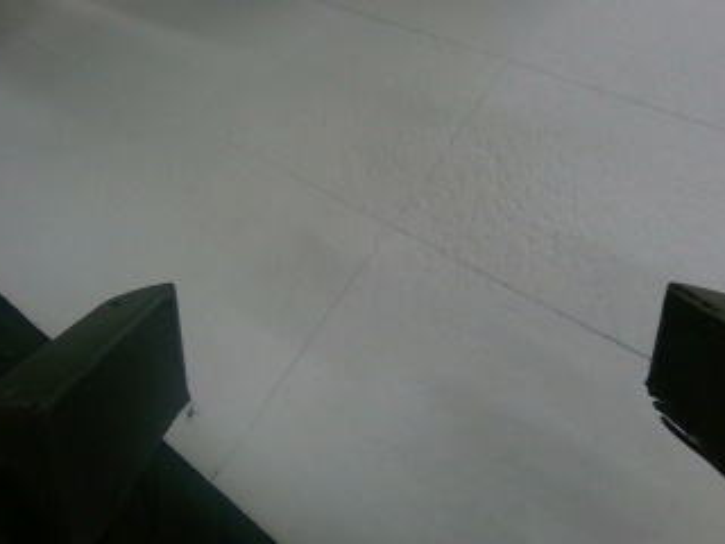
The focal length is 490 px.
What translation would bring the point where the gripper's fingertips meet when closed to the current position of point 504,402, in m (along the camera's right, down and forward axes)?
(0.034, 0.035, 0.042)

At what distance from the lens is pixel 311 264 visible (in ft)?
0.620

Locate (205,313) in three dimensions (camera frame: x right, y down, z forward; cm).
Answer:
(-6.0, 1.6, 19.0)

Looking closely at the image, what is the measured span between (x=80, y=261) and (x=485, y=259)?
16.9cm

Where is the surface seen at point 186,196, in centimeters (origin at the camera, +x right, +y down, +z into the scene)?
(-7.6, -3.3, 21.4)

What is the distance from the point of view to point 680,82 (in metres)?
0.189

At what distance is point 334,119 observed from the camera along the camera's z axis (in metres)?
0.216

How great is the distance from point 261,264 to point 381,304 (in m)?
0.052

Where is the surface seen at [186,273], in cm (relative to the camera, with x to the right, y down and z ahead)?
(-7.0, 0.0, 19.9)

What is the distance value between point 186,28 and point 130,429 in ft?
0.807

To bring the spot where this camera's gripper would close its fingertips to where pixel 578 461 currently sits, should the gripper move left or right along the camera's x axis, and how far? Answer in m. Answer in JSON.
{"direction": "right", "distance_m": 0.053}

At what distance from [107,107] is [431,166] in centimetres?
16.9

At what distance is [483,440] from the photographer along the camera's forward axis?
0.151m

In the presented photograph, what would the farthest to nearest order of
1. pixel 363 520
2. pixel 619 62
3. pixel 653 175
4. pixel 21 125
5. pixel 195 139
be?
pixel 21 125 → pixel 195 139 → pixel 619 62 → pixel 653 175 → pixel 363 520

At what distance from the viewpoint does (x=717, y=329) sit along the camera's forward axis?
74 millimetres

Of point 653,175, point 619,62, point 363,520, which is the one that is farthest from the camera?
point 619,62

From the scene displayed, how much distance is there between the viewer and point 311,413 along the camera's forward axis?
0.166 m

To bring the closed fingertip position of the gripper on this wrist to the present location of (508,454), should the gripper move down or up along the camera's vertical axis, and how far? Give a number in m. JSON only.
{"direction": "down", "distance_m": 0.049}

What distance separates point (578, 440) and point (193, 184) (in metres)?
0.179

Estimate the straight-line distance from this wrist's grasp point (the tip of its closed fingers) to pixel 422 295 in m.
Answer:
0.063

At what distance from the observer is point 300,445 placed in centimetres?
16.2

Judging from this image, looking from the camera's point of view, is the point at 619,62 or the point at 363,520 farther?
the point at 619,62

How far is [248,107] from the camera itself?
0.751 feet

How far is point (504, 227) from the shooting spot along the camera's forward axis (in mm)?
179

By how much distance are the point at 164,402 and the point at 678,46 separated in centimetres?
22.7

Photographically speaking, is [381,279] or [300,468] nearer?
[300,468]

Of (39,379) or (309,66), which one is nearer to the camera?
(39,379)
